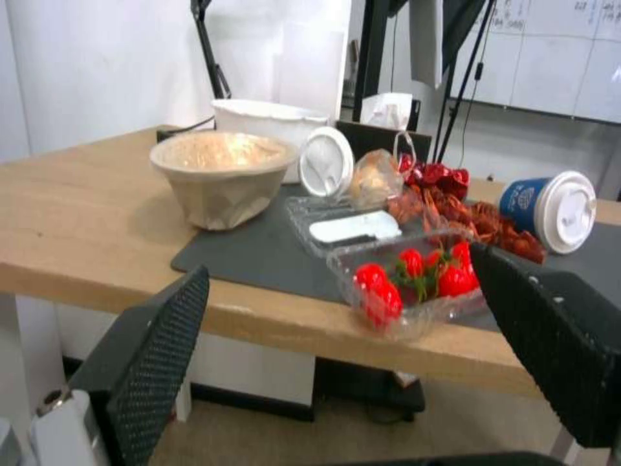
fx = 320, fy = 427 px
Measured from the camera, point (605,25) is 2.19 metres away.
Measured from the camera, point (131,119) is 0.85 metres away.
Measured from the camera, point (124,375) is 0.07 metres away.
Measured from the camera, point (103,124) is 0.86 metres away.
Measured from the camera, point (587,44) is 2.22 metres away.
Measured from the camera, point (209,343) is 1.04 metres away.
